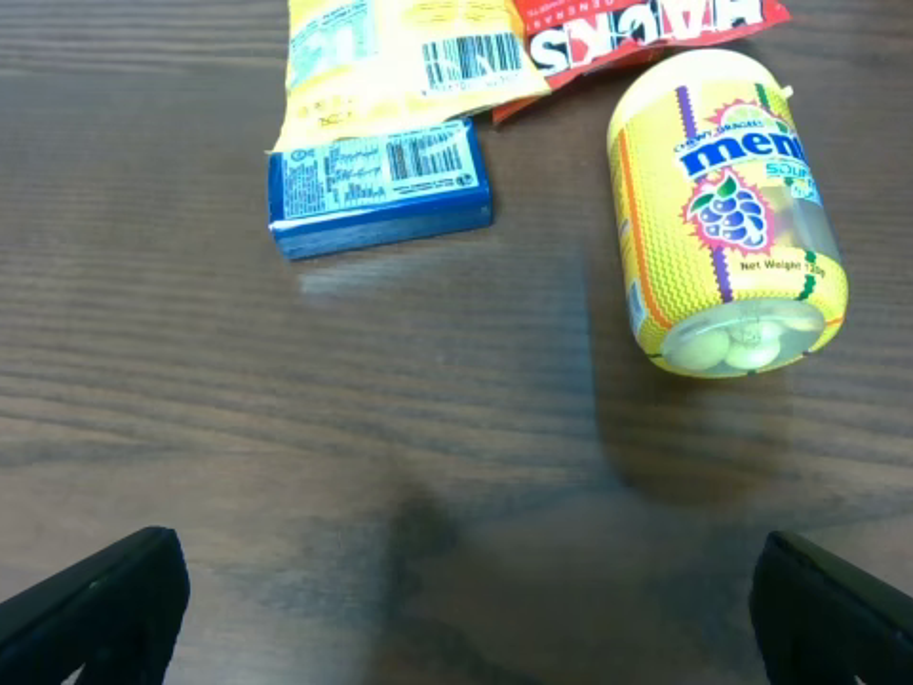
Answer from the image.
Q: Measuring in pixels up from the bottom edge of the photo, is the blue Oreo pack at a greater height than the yellow packet at (402, 63)?
A: no
Q: If the picture were mirrored top-to-bottom, would the blue Oreo pack then sit nearer the bottom edge than the yellow packet at (402, 63)?
A: no
